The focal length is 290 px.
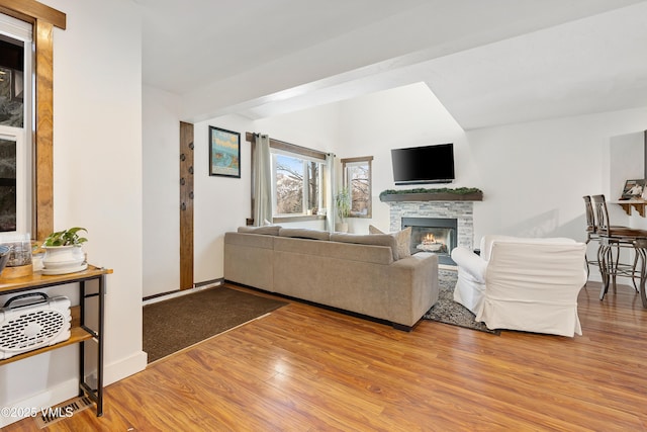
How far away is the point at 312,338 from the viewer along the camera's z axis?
260 cm

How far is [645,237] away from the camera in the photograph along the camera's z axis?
3240 mm

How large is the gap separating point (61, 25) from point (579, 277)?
4.16m

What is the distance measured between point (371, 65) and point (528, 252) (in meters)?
2.08

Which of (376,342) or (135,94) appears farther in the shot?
(376,342)

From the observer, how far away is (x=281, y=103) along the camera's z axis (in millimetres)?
4277

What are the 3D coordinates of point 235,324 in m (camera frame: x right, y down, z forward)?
(-0.87, 1.07, 2.89)

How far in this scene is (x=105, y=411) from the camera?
65.3 inches

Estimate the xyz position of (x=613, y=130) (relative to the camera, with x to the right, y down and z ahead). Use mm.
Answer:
(4374, -1298, 4418)

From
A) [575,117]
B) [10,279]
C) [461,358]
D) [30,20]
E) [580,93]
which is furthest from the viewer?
[575,117]

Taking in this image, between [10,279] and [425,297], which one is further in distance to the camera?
[425,297]

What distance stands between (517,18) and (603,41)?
141 cm

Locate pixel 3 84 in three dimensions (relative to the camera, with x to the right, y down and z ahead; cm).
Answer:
(-181, -74, 166)

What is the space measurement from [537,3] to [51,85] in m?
2.91

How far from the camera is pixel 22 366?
1.63m

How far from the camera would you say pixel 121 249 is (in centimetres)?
200

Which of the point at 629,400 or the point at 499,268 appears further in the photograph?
the point at 499,268

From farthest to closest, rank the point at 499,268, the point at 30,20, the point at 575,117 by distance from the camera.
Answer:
the point at 575,117 > the point at 499,268 > the point at 30,20

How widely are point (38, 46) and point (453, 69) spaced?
335 cm

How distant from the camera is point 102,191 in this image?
1.92m

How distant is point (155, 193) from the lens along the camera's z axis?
144 inches

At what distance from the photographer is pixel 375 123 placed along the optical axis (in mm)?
6727

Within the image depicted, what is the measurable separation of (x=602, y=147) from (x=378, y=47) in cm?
446
